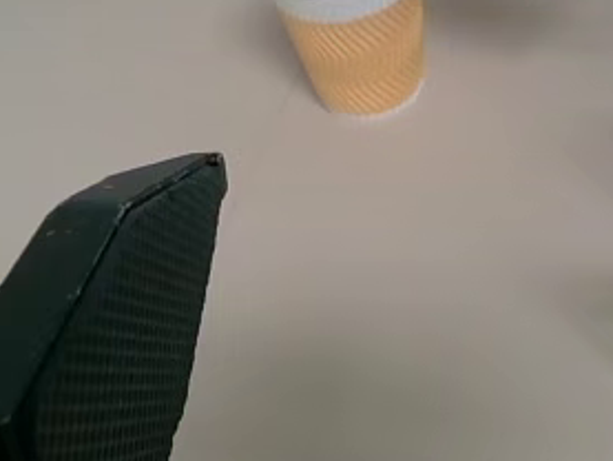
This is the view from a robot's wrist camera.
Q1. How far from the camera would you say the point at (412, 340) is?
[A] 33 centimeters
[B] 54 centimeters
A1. [A]

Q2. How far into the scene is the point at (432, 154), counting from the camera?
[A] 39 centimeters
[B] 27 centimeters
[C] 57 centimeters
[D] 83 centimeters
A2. [A]

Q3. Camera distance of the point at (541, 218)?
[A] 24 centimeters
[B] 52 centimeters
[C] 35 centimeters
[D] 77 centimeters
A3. [C]

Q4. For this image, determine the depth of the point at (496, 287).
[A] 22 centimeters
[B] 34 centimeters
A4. [B]

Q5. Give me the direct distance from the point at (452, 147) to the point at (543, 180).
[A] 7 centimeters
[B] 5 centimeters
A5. [B]

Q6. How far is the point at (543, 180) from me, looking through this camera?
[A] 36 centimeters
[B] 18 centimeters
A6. [A]

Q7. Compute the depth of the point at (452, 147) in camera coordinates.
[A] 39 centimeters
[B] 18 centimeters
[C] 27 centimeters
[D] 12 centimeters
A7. [A]

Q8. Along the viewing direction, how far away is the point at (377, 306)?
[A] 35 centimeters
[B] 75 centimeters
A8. [A]

